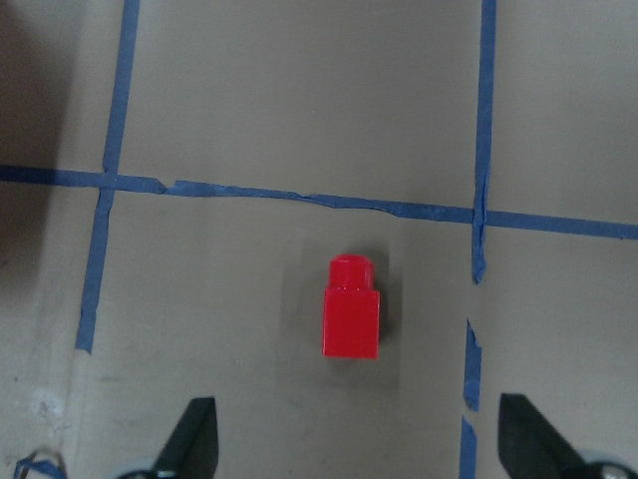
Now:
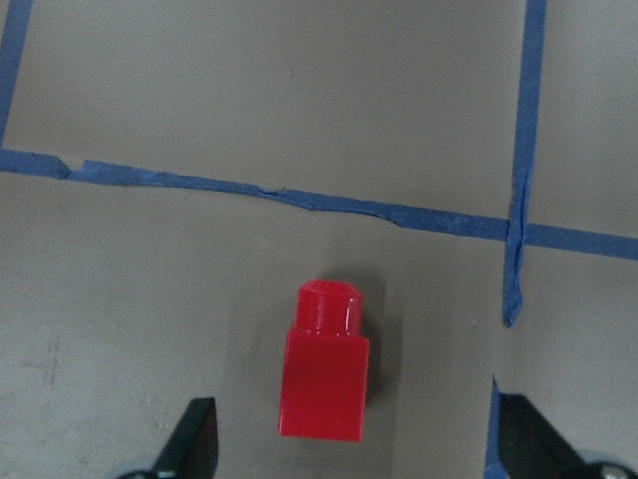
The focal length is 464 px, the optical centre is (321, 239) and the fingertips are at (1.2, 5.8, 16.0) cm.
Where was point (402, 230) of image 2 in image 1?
[398, 219]
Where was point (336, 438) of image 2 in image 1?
[361, 357]
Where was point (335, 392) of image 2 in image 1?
[359, 327]
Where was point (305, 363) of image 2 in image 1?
[338, 308]
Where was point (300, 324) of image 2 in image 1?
[332, 284]
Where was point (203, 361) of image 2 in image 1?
[265, 317]
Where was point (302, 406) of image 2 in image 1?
[337, 336]
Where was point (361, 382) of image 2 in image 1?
[375, 319]
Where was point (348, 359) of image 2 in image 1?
[366, 305]
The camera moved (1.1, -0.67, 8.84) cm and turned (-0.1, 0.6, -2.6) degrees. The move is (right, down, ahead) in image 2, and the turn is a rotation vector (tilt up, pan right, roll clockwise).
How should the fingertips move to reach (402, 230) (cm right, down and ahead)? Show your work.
In image 1: (398, 219)
Lens distortion: small
With the camera's turn undone = (398, 219) rotated by (0.1, -0.6, 2.6) degrees = (394, 222)
Disparity in x = 394 - 402 = -8 px, too small to triangulate
Depth by eye ~ 20.8 cm
Right of the camera = (x - centre x) * depth / focal length = (402 - 321) * 20.8 / 464 = 3.6 cm
Down from the camera = (y - centre y) * depth / focal length = (230 - 239) * 20.8 / 464 = -0.4 cm
Offset = (right, down, depth) - fingertips = (3.6, -0.4, 20.8) - (1.2, 5.8, 16.0) = (2.4, -6.2, 4.8) cm
Would closing now pinch that exact spot? no
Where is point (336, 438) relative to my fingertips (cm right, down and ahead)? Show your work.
In image 1: (361, 357)
Lens distortion: small
With the camera's turn undone = (361, 357) rotated by (0.1, -0.6, 2.6) degrees = (351, 358)
Disparity in y = 358 - 438 = -80 px
Pixels from centre = 358 - 239 = 119 px
Depth = (focal length * move down - pixels from centre * move ahead) / disparity = (464 * (-0.67) - 119 * 8.84) / (-80) = (-310.88 - 1051.96) / (-80) = -1362.84 / (-80) = 17.0 cm
Right of the camera = (x - centre x) * depth / focal length = (336 - 321) * 17.0 / 464 = 0.5 cm
Down from the camera = (y - centre y) * depth / focal length = (438 - 239) * 17.0 / 464 = 7.3 cm
Offset = (right, down, depth) - fingertips = (0.5, 7.3, 17.0) - (1.2, 5.8, 16.0) = (-0.7, 1.5, 1.0) cm
Would closing now pinch that exact spot? maybe
